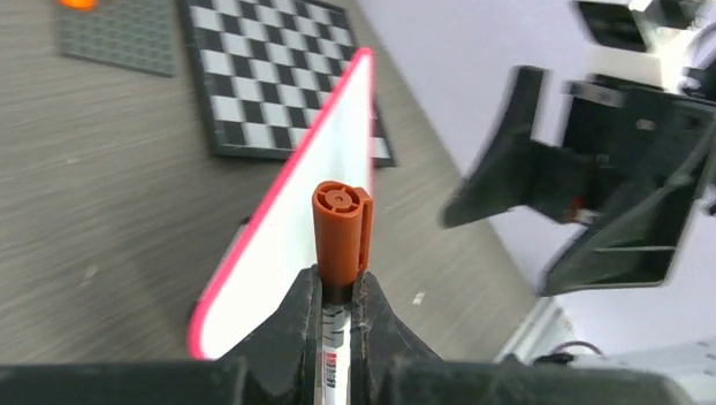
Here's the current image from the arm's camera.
<question>I need the depth offset of the surface at (16, 256) relative to the surface at (663, 96), please. No need to be exact.</question>
<answer>16 cm</answer>
<question>How far is the surface at (52, 136) from where the picture was taken? No need to be exact.</question>
<answer>50 cm</answer>
<question>How far is the surface at (16, 256) to the surface at (564, 218)? No need to be exact.</question>
<answer>46 cm</answer>
<question>How far does the camera sit from the surface at (564, 218)? No need to be exact.</question>
<answer>34 cm</answer>
<question>Depth reading at the surface at (198, 249)? No need to be exact.</question>
<answer>55 cm</answer>
<question>At what distance from the camera does the surface at (25, 58) appear? No need to be exact.</question>
<answer>51 cm</answer>
<question>The surface at (25, 58) from the surface at (52, 136), distance? No need to be exact.</question>
<answer>9 cm</answer>
<question>Between the surface at (456, 50) and the surface at (198, 249), what's the distance? No need to be exact.</question>
<answer>61 cm</answer>
